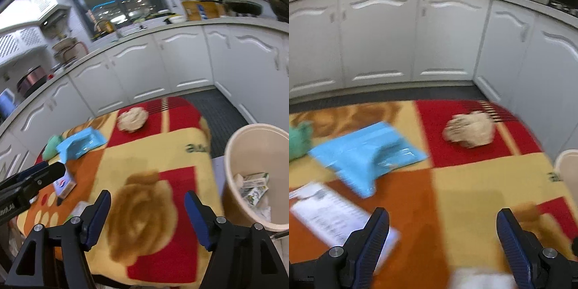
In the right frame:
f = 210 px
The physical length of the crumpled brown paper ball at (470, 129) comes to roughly 7.5 cm.
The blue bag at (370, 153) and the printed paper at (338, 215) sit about 6.8 cm from each other.
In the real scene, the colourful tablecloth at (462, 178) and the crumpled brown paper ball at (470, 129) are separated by 6.5 cm, point to point.
